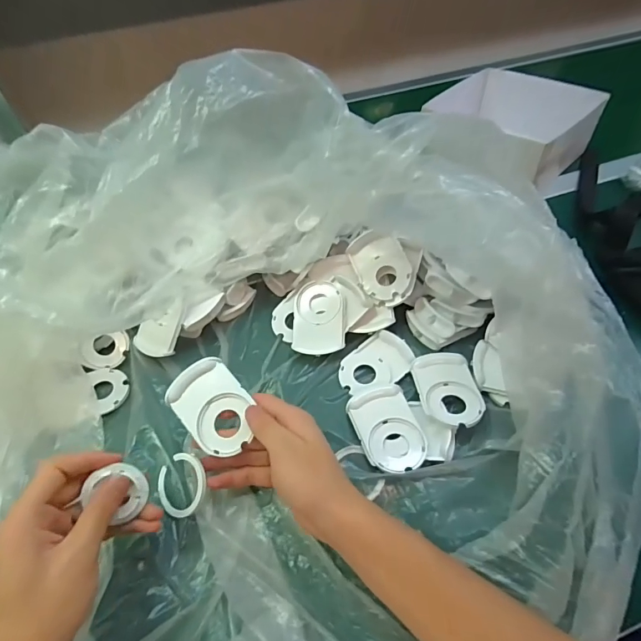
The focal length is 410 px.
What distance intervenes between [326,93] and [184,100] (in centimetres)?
13.4

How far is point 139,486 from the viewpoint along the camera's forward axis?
0.31 metres

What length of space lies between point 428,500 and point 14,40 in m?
1.92

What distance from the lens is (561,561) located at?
0.920 ft

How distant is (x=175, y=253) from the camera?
1.654 feet

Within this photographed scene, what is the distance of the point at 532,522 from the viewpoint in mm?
290

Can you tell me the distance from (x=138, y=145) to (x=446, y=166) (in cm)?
29.1

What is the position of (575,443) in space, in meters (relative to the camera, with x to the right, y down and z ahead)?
(0.177, 0.085, 0.287)

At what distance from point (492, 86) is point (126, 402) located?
2.617ft

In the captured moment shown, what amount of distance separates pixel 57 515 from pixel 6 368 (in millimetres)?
172

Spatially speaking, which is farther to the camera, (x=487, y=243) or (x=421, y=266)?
(x=421, y=266)

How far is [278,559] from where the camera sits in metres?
0.33

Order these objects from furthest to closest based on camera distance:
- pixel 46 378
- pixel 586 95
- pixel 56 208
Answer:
pixel 586 95 > pixel 56 208 > pixel 46 378

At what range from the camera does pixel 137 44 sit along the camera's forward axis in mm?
1596

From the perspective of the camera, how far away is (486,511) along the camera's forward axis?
345 mm

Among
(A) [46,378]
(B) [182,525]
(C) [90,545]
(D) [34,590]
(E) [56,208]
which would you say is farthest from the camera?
(E) [56,208]

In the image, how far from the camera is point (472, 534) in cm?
32.4

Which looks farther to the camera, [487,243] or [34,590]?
[487,243]

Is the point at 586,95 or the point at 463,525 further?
the point at 586,95

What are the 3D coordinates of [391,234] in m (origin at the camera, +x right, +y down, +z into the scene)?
(0.078, -0.094, 0.456)

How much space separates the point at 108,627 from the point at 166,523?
2.91 inches

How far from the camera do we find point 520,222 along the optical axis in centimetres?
31.6

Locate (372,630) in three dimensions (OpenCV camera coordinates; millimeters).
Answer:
(38, 225, 300)
